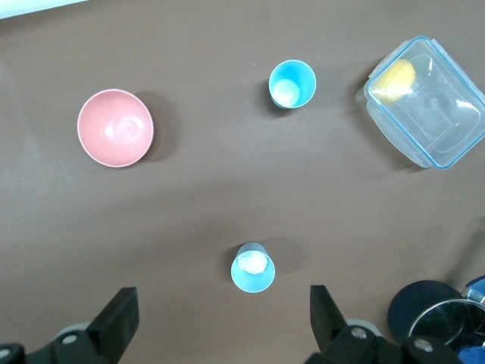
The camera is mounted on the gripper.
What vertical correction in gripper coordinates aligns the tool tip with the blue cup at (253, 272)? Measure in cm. 15.8 down
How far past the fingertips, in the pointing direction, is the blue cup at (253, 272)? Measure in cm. 38.4
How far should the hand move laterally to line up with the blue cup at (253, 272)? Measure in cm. 3.2 right
